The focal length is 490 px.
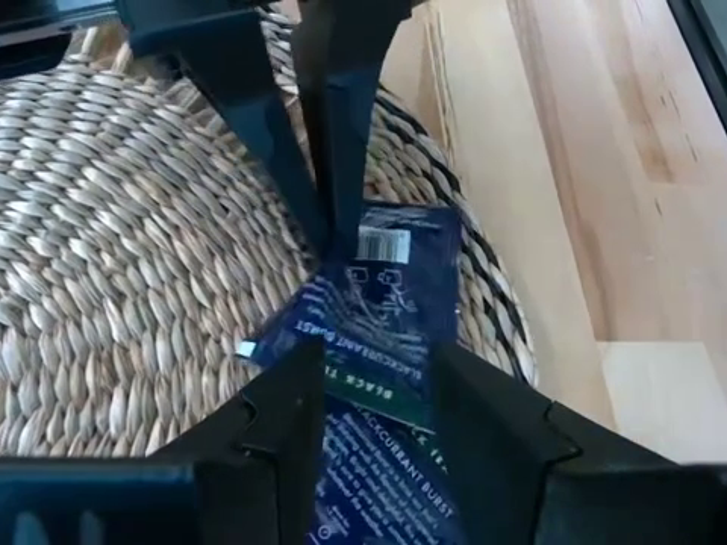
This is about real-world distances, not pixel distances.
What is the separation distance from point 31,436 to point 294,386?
0.090 m

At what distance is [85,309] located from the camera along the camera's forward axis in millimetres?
137

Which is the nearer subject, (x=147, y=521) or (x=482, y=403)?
(x=147, y=521)

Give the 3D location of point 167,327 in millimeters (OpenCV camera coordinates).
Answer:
(-57, 16, 140)

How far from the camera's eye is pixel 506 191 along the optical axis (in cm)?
19.0

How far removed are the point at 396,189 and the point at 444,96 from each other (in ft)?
0.187

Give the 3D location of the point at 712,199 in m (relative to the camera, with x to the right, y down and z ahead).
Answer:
(0.147, -0.031, 0.211)

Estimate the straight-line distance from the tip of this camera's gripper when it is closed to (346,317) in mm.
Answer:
40

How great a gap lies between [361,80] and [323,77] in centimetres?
1.0

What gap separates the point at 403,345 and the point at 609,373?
73 mm

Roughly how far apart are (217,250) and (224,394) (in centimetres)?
4.5

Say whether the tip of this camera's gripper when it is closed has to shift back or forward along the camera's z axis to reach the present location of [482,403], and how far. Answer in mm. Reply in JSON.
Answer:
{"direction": "back", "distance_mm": 31}

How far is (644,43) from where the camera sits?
248 mm

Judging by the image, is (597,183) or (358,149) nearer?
(358,149)

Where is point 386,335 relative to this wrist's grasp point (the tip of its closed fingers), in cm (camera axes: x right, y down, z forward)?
(0.2, -0.1, 4.0)

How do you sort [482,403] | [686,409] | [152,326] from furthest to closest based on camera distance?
[686,409], [152,326], [482,403]

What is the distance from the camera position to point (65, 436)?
0.123 metres

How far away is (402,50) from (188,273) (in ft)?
0.448

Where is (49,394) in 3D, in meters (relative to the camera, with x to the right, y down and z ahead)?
(-0.084, 0.032, 0.126)

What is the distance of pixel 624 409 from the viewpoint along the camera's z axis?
0.161 meters

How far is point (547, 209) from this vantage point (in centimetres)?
19.1

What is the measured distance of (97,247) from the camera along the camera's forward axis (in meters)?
0.146

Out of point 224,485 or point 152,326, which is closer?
point 224,485

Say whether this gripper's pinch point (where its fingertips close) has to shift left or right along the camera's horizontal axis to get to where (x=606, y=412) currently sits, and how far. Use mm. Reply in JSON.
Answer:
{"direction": "right", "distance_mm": 73}

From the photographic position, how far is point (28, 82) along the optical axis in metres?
0.165

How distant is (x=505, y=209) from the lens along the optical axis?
187 mm

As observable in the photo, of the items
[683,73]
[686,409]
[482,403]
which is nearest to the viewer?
[482,403]
